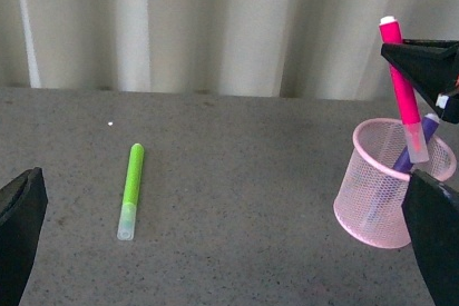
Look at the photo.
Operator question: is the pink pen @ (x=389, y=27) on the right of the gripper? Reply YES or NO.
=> YES
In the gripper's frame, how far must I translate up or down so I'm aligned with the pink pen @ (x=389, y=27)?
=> down 56 mm
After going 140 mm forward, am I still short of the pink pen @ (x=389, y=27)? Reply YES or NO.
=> YES
